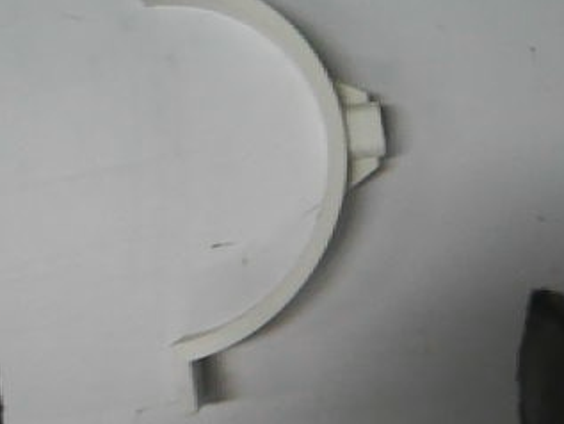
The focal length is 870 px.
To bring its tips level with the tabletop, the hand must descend 6.5 inches.
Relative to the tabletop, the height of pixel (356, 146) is 0.6 inches.
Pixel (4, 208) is 0.0 inches above the tabletop.
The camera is 11.2 inches above the tabletop.
